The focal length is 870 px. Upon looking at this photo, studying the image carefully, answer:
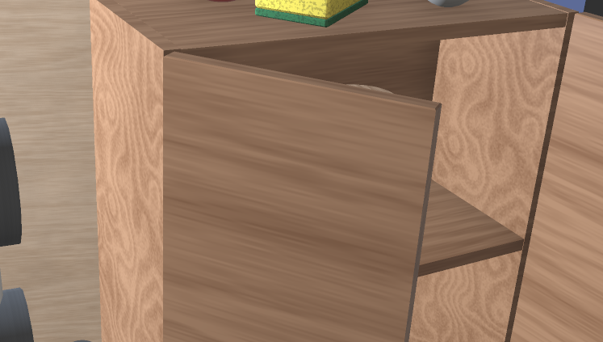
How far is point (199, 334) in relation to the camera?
65.0 centimetres

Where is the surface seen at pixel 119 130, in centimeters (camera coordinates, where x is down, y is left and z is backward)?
(-3.2, 14.6, -69.6)

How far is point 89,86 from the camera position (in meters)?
1.096

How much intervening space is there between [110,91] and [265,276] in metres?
0.213

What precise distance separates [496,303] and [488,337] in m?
0.043

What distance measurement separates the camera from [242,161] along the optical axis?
22.79 inches

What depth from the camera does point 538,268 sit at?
33.68 inches

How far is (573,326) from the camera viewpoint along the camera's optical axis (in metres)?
0.834

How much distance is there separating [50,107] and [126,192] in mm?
437

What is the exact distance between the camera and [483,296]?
0.922 m

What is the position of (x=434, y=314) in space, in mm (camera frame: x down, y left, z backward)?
(166, -154, -1004)

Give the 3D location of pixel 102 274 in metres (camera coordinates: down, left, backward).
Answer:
(0.097, 0.188, -0.813)

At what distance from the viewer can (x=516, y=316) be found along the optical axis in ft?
2.926

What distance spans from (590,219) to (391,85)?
245 mm

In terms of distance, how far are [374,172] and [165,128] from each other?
0.151 m

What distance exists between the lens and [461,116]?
909 mm

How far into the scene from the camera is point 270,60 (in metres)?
0.824
